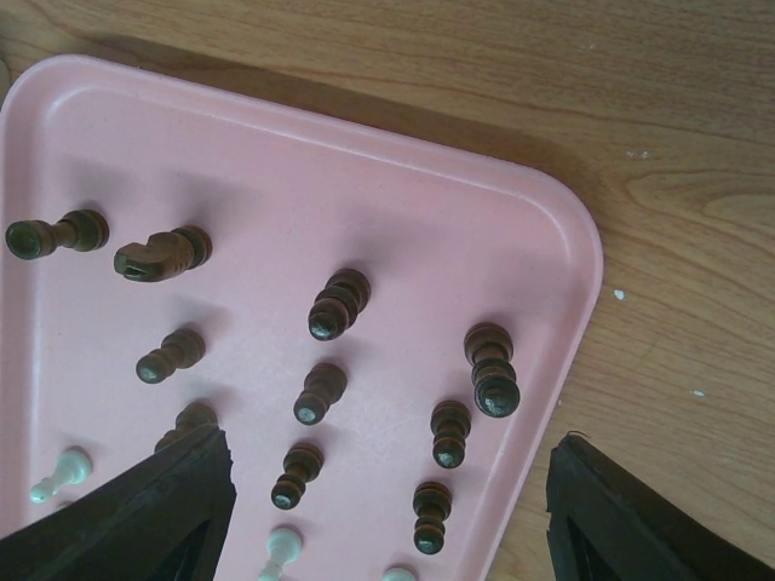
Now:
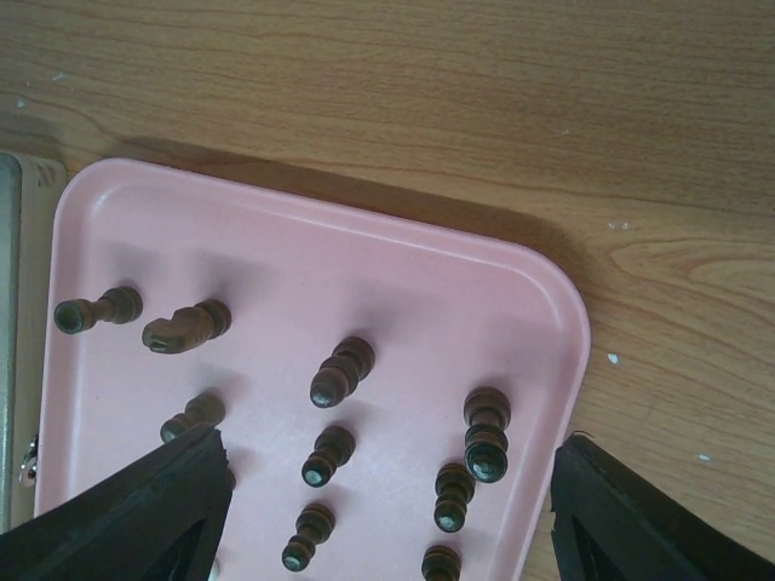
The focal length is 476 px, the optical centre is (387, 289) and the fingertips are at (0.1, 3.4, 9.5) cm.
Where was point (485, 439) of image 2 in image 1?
[496, 373]
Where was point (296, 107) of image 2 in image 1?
[287, 4]
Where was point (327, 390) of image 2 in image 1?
[328, 321]
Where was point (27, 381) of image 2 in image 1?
out of view
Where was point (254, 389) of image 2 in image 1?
[238, 324]
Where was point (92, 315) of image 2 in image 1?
[52, 239]
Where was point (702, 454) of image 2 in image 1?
[697, 390]
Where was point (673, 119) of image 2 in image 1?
[707, 36]
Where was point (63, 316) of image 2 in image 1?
[18, 239]
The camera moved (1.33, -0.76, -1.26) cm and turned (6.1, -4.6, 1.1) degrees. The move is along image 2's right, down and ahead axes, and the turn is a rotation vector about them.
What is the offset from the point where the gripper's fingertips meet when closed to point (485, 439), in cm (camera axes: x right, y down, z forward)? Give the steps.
Same point in image 1: (496, 373)
Lens distortion: small
Corrected for the turn = (496, 373) rotated by (-6.1, 4.6, -1.1) degrees = (543, 426)
Parallax in x = 543 - 485 = 58 px
Pixels from centre = 543 - 387 = 156 px
Depth = (focal length * move right - pixels from centre * move ahead) / parallax = (476 * 1.33 - 156 * (-1.26)) / 58 = (633.08 - (-196.56)) / 58 = 829.64 / 58 = 14.3 cm
Right of the camera = (x - centre x) * depth / focal length = (485 - 387) * 14.3 / 476 = 2.9 cm
Down from the camera = (y - centre y) * depth / focal length = (439 - 289) * 14.3 / 476 = 4.5 cm
From the fingertips = (right, down, depth) - fingertips = (2.9, 4.5, 14.3) - (0.1, 3.4, 9.5) = (2.8, 1.1, 4.8) cm
Would the fingertips close on that exact spot? no
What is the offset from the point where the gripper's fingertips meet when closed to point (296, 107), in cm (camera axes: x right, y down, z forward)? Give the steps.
Same point in image 1: (287, 4)
Lens distortion: small
Corrected for the turn = (287, 4) rotated by (-6.1, 4.6, -1.1) degrees = (326, 74)
Parallax in y = 74 - 107 = -33 px
Pixels from centre = 74 - 289 = -215 px
Depth = (focal length * move down - pixels from centre * move ahead) / parallax = (476 * (-0.76) - (-215) * (-1.26)) / (-33) = (-361.76 - 270.9) / (-33) = -632.66 / (-33) = 19.2 cm
Right of the camera = (x - centre x) * depth / focal length = (296 - 387) * 19.2 / 476 = -3.7 cm
Down from the camera = (y - centre y) * depth / focal length = (107 - 289) * 19.2 / 476 = -7.3 cm
From the fingertips = (right, down, depth) - fingertips = (-3.7, -7.3, 19.2) - (0.1, 3.4, 9.5) = (-3.8, -10.7, 9.7) cm
Would the fingertips close on that exact spot? no
